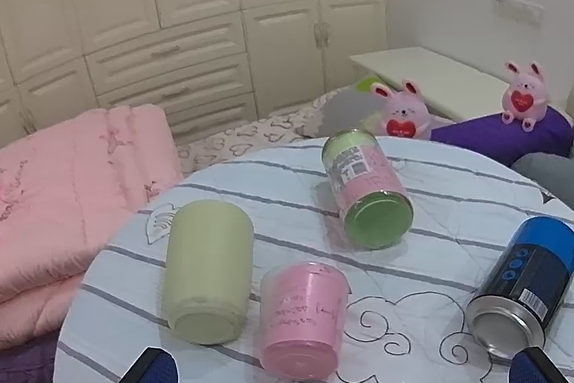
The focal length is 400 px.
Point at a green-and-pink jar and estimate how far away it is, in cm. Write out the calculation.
Position in the image: (366, 188)
Endpoints: (335, 199), (398, 178)
Size in pixels = √((398 − 335)² + (199 − 178)²) = 66 px
Actual size ≈ 6.2 cm
Depth = focal length × actual size / size in pixels = 400 × 6.2 / 66 = 37.6 cm
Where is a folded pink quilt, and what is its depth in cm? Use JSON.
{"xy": [23, 224], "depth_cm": 73.1}
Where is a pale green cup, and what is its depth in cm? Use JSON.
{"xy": [206, 273], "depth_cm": 29.4}
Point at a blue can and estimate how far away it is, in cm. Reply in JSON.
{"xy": [526, 289], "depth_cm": 25.4}
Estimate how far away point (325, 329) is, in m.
0.262
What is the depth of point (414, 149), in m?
0.524
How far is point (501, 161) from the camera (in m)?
0.851
